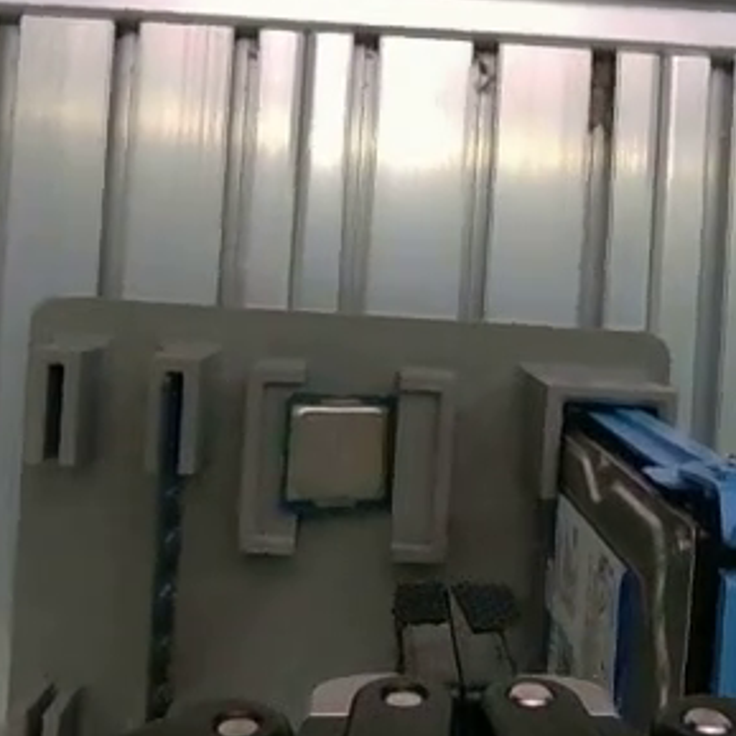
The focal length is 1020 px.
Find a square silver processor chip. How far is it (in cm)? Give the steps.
Position in the image: (334, 434)
Endpoints: (335, 508), (340, 401)
Span in pixels = sqrt((340 - 335)**2 + (508 - 401)**2) = 107 px
True span ~ 3.4 cm
Depth = focal length * true span / span in pixels = 1020 * 3.4 / 107 = 32.4 cm
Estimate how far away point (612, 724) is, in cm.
11.1
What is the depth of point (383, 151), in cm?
33.8
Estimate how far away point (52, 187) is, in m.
0.336
